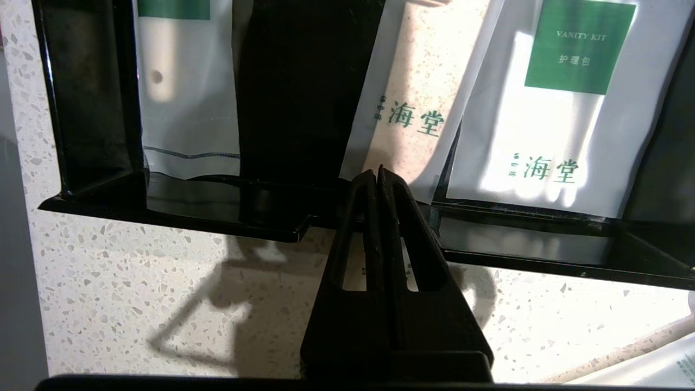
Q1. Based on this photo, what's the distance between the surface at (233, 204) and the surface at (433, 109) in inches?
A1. Best guess: 3.3 inches.

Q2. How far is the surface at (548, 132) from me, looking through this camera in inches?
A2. It's about 5.1 inches away.

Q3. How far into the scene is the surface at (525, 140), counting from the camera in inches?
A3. Close to 5.2 inches.

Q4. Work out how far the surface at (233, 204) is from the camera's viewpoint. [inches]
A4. Approximately 5.2 inches.

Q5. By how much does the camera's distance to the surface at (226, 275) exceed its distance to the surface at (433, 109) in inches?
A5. By about 1.6 inches.

